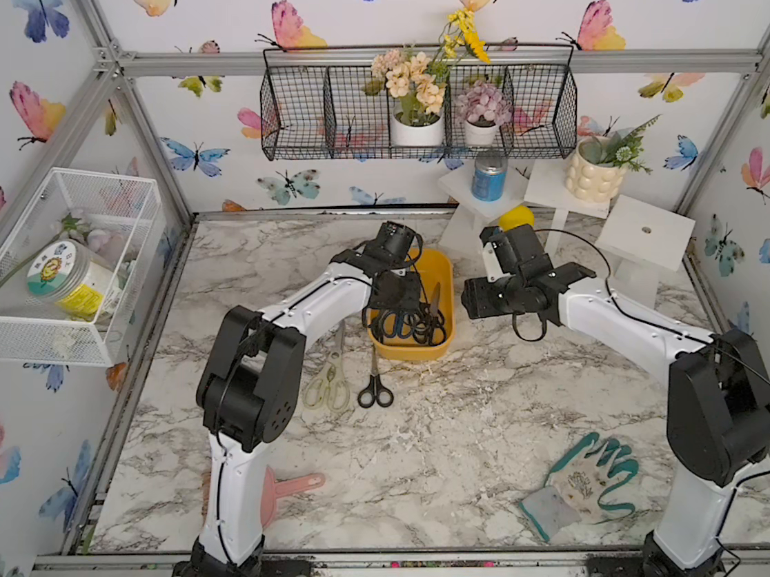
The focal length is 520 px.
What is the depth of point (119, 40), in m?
0.94
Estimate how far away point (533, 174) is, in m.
0.99
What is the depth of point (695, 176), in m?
1.16
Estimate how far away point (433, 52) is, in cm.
84.9
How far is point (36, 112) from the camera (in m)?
0.81
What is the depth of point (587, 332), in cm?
64.2
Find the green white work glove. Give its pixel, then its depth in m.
(574, 490), 0.828 m
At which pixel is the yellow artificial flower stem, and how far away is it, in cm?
(462, 31), 83.3 cm
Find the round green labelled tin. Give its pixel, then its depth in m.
(78, 279), 0.644 m
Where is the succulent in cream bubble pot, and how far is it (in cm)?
(598, 166), 87.9 cm
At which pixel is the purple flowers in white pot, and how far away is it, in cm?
(481, 107), 89.7 cm
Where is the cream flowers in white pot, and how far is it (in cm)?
(415, 86), 82.3 cm
